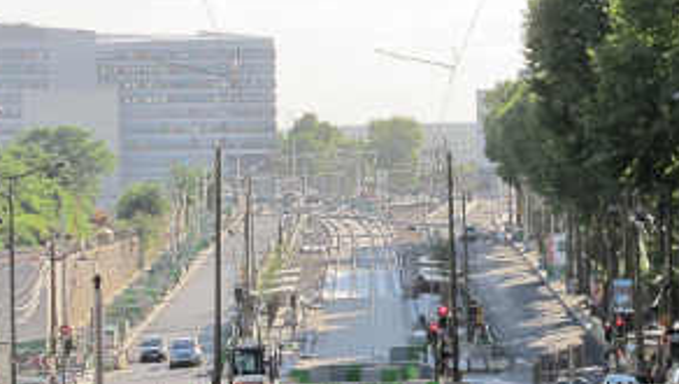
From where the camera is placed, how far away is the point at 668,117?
67.8 metres

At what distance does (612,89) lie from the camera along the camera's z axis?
74449 millimetres

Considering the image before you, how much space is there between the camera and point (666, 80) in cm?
7017

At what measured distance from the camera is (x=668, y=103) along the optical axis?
226ft

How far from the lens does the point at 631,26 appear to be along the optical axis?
76517 mm

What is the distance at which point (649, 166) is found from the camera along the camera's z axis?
240ft

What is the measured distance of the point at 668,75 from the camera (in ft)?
229
